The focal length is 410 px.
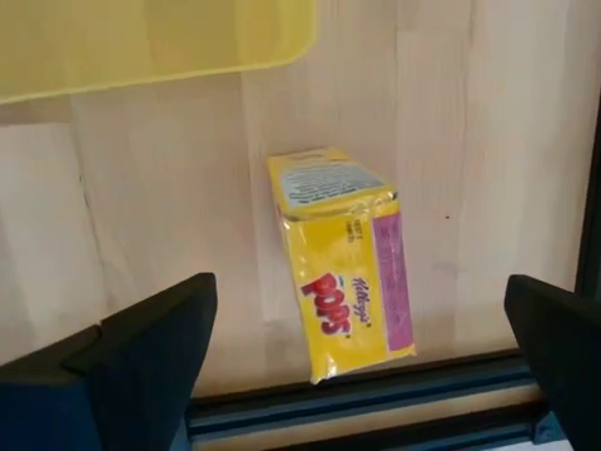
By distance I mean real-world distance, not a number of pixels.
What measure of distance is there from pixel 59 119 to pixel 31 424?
0.221 m

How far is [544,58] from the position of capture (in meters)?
0.252

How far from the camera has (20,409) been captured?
5.0cm

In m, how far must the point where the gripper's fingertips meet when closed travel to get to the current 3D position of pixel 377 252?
0.034

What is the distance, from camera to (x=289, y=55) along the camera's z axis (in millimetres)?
235

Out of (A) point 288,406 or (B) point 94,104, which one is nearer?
(B) point 94,104

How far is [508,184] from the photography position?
0.895 feet

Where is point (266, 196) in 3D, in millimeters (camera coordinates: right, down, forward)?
(-21, -18, 256)

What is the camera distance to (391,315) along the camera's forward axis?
0.488 feet

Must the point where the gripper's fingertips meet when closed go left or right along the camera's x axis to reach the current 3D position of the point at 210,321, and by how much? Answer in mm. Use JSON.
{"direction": "left", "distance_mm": 40}

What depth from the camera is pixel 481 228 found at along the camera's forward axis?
0.279m

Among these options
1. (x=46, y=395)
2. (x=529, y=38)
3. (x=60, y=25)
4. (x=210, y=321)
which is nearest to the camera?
(x=46, y=395)

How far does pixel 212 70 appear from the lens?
23.3 centimetres

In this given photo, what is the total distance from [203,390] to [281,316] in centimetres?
7.6

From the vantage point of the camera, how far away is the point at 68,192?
0.242m

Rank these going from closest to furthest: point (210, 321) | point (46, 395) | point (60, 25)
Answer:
point (46, 395)
point (210, 321)
point (60, 25)

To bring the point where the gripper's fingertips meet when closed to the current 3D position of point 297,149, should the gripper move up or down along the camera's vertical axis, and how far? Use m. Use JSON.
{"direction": "up", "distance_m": 0.064}

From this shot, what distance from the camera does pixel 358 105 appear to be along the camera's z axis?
24.7cm

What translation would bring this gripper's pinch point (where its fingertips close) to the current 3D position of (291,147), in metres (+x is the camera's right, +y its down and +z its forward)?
(-0.023, -0.066, 0.141)

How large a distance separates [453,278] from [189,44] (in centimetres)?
22.9

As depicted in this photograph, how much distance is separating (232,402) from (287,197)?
195mm

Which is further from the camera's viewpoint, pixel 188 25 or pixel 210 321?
pixel 188 25

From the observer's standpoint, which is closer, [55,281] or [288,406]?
[55,281]

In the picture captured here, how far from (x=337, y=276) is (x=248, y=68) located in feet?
0.490

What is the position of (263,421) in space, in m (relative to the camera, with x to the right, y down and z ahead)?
(-0.025, 0.135, 0.283)

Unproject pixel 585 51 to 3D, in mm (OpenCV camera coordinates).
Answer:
(188, -114, 254)

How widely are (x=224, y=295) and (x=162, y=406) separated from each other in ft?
0.623
